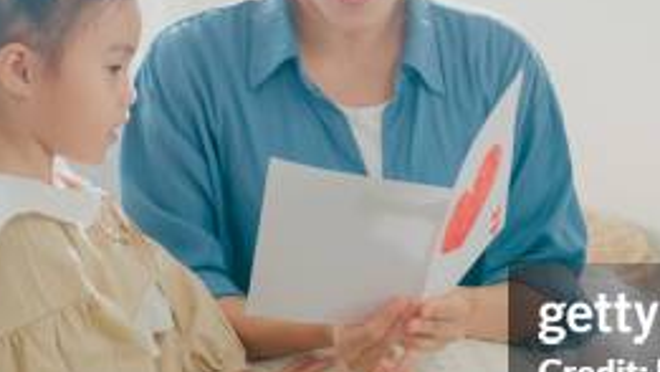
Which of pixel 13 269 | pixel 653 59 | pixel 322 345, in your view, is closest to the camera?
pixel 13 269

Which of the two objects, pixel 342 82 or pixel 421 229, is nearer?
pixel 421 229

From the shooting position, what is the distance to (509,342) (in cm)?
170

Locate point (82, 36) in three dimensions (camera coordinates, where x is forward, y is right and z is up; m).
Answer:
(1.46, -0.21, 0.13)

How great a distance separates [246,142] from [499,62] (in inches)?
11.3

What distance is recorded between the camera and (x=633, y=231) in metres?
2.75

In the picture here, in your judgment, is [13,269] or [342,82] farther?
[342,82]

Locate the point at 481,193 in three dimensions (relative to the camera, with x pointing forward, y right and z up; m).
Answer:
(1.50, 0.13, -0.01)

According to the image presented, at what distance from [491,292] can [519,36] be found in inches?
11.3

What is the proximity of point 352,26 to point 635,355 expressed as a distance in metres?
0.81

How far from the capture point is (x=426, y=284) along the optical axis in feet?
4.95

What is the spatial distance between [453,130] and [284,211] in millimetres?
357

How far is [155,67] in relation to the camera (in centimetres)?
173

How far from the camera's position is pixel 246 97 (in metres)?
1.71

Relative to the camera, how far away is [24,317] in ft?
4.57

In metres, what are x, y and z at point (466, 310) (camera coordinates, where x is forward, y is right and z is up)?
(1.59, 0.13, -0.12)

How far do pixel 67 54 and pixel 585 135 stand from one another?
1.59 meters

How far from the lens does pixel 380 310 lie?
5.03 ft

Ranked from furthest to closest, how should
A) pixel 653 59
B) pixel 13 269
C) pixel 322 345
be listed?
1. pixel 653 59
2. pixel 322 345
3. pixel 13 269

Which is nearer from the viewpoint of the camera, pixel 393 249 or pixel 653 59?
pixel 393 249

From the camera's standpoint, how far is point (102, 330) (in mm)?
1429

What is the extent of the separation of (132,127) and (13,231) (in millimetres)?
343

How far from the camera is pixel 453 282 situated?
156 centimetres
